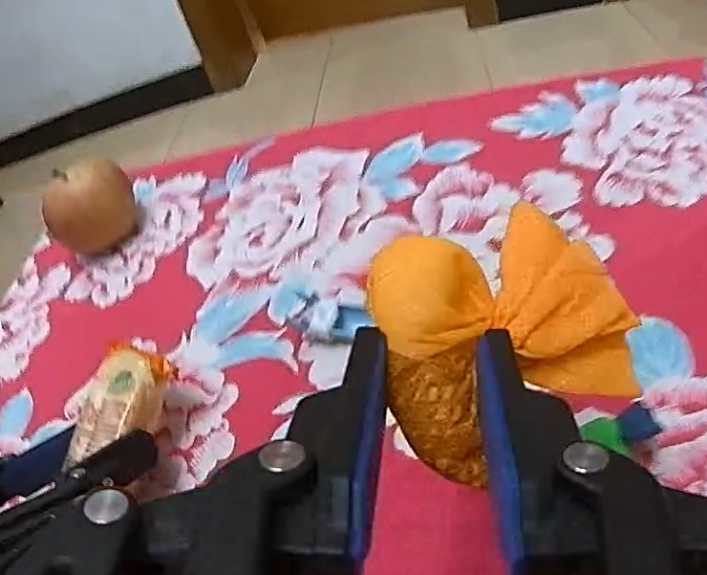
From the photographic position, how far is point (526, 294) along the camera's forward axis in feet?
0.45

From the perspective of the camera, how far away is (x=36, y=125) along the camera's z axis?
204.1cm

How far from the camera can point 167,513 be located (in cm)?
7.7

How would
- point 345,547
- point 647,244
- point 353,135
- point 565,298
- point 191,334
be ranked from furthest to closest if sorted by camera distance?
1. point 353,135
2. point 191,334
3. point 647,244
4. point 565,298
5. point 345,547

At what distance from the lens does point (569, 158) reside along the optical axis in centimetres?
32.3

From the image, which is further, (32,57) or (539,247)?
(32,57)

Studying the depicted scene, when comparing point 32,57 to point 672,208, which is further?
point 32,57

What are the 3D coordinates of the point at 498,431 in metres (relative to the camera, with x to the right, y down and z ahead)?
(0.023, 0.024, 0.092)

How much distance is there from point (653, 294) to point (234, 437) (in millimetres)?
203

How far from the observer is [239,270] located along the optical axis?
1.144 ft

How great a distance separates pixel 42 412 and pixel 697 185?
399 millimetres

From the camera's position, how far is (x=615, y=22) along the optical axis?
1485 mm

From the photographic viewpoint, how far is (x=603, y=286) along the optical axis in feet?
0.46

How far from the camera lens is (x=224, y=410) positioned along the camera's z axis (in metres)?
0.28

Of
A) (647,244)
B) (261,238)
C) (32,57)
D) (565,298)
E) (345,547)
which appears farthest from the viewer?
(32,57)

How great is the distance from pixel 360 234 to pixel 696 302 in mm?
185

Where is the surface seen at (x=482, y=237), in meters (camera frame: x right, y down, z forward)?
(0.068, -0.026, 0.303)

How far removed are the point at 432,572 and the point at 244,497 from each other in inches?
5.90

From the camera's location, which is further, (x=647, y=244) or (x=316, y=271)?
(x=316, y=271)

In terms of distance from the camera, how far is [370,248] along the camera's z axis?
1.068 feet

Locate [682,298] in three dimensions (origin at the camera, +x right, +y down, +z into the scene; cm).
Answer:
(14.7, 0.9, 23.6)

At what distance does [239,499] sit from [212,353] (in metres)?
0.24

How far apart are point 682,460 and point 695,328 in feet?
0.21
